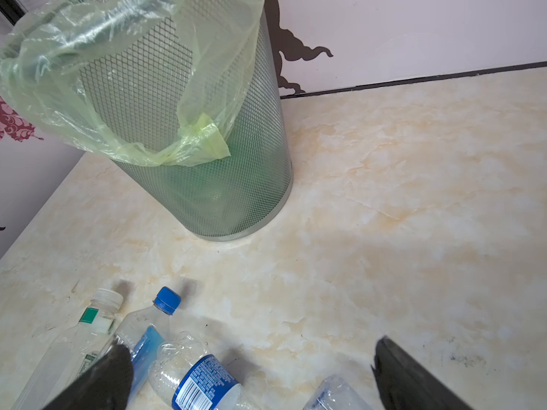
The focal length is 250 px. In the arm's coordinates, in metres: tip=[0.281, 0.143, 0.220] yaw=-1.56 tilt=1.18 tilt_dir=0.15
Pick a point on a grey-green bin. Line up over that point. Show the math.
Grey-green bin: at (214, 173)
Where the gripper would land: (312, 395)
Gap right in the image ≈ -0.061 m
Gap up in the image ≈ 0.183 m
Image right, in the arm's axes = (cos(yaw), sin(yaw)) = (cos(-1.56), sin(-1.56)) = (0.011, -1.000)
Image up, in the arm's axes = (-sin(yaw), cos(yaw)) = (1.000, 0.011)
Move = gap right * image right + gap up * image up = -0.061 * (0.011, -1.000) + 0.183 * (1.000, 0.011) = (0.182, 0.063) m
New position = tip + move = (0.281, 0.143) + (0.182, 0.063) = (0.463, 0.206) m
Length of the move = sqrt(0.182^2 + 0.063^2) = 0.193 m
Lined up before moving (within 0.02 m)? 0.193 >= 0.02, so no
